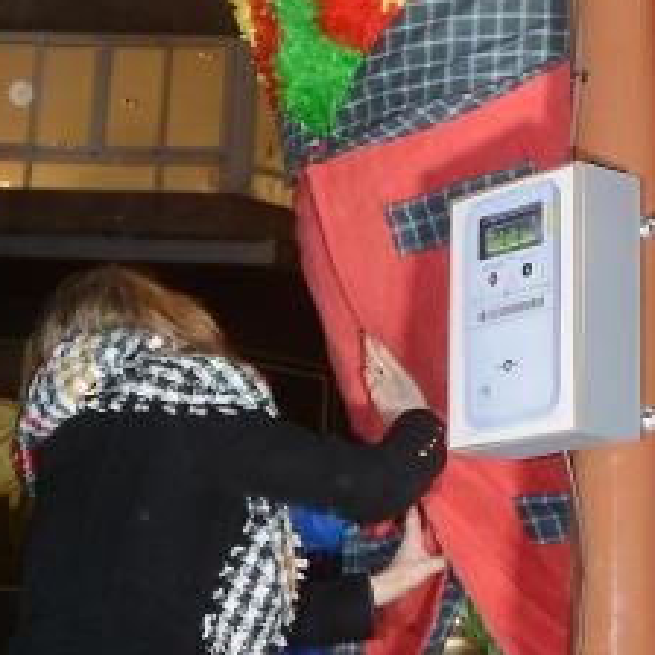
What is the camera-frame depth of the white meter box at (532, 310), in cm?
188.5
